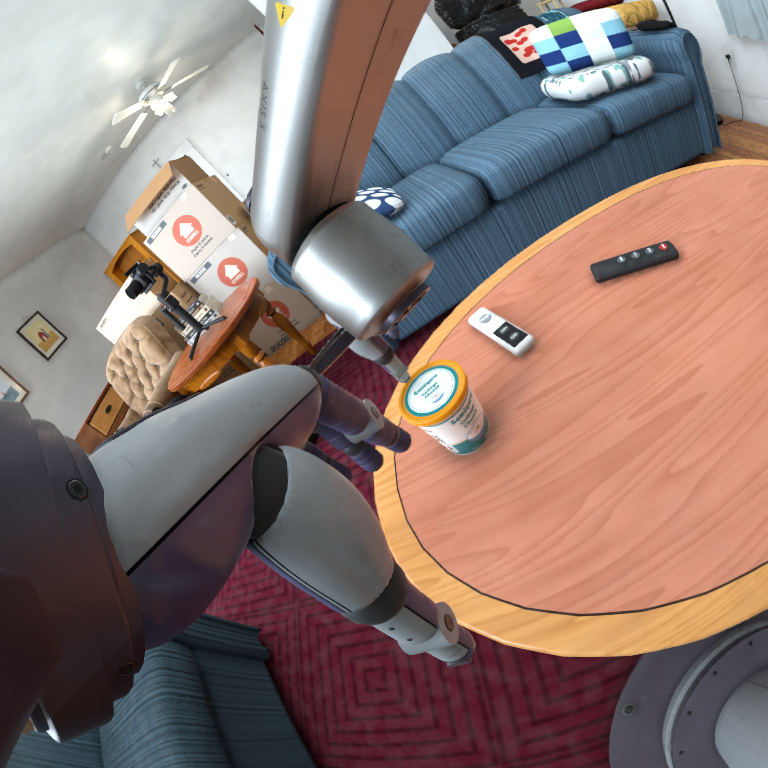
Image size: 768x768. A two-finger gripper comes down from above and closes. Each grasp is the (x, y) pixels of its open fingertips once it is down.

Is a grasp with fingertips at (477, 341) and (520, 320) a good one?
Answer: Yes

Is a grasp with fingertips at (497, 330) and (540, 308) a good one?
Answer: No

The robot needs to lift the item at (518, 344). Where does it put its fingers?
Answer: [[487, 344], [512, 321]]

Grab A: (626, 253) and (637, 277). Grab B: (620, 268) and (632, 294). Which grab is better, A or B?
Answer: A

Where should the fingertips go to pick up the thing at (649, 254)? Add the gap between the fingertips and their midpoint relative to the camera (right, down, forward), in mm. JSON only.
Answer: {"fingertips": [[624, 251], [632, 280]], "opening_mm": 82, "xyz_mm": [412, -200, 470]}

